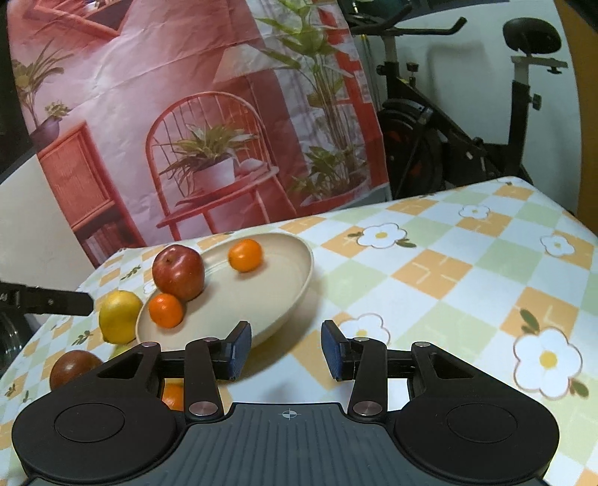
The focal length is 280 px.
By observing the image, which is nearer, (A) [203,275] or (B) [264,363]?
(B) [264,363]

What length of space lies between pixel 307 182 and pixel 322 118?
26.0 centimetres

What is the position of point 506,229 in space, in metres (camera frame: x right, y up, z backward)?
(0.233, 0.034, -0.225)

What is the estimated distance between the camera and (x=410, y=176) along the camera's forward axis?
3.767 feet

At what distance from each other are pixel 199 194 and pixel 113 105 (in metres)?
0.431

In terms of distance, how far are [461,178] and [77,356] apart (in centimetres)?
124.9

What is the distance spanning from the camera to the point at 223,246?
0.350m

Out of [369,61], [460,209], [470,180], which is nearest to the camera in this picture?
[460,209]

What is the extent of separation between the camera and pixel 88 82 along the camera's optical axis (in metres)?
0.568

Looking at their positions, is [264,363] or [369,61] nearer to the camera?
[264,363]

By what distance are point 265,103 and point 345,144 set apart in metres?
0.367

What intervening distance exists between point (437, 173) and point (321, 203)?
527mm

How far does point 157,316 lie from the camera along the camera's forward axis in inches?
10.18

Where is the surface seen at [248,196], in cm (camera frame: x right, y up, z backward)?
(-13.3, 22.5, -95.4)

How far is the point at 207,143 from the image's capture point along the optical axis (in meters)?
0.828

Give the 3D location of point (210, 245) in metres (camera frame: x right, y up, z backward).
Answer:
(-0.123, 0.026, -0.444)

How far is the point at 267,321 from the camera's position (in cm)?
23.7

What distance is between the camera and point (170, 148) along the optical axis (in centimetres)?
78.2

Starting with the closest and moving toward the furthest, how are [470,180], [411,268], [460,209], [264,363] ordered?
1. [264,363]
2. [411,268]
3. [460,209]
4. [470,180]

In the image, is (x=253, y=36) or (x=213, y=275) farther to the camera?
(x=253, y=36)

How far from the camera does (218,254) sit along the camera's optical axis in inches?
13.71

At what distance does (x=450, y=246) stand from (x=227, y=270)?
0.251 metres

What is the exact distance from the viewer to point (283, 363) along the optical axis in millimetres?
197
